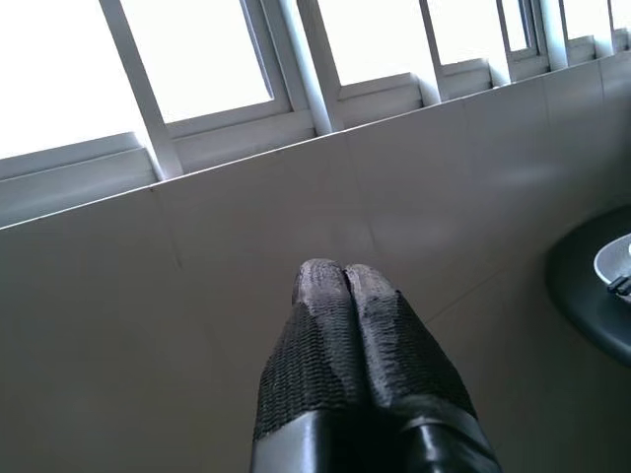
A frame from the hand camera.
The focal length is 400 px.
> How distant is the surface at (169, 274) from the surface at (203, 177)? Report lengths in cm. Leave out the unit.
8.0
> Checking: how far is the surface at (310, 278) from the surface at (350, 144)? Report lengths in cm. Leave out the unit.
33.8
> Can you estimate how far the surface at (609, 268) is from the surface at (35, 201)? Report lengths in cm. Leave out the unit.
55.1
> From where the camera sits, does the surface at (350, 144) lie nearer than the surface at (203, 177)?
No.
